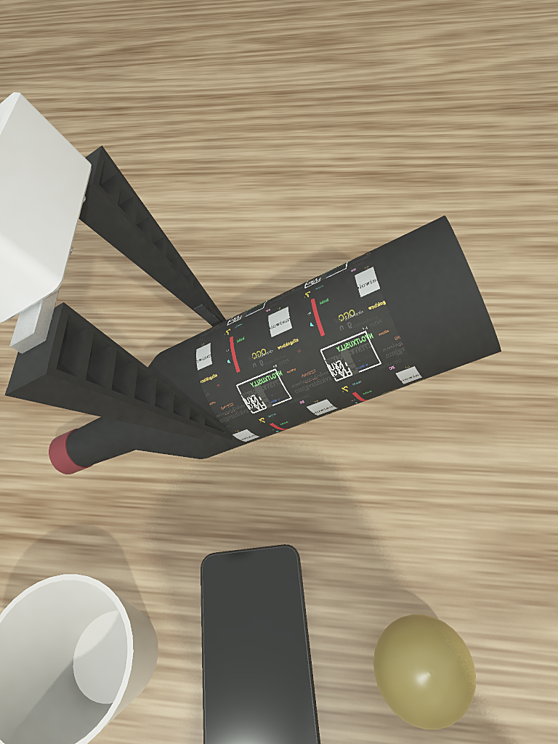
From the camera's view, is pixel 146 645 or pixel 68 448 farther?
pixel 68 448

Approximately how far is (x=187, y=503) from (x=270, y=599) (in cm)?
9.4

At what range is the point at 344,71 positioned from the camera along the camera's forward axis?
1.996ft

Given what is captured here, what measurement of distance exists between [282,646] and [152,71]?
0.69 m

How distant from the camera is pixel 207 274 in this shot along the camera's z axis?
1.557 ft

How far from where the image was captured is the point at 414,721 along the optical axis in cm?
26.0

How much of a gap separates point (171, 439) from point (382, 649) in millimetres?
171

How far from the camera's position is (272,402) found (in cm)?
26.4

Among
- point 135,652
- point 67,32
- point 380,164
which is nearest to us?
point 135,652

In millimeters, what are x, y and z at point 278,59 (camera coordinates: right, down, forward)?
(0, -408, 635)

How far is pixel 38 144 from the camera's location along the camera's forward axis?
0.639ft

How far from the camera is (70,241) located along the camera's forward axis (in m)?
0.19

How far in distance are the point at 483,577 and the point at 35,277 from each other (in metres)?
0.32

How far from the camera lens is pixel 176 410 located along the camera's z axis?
24.3 centimetres

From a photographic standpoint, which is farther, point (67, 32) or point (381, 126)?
point (67, 32)

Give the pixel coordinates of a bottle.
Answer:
(314, 350)

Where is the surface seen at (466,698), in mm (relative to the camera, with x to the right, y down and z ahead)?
(100, 173, 258)

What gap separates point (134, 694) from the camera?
11.05 inches
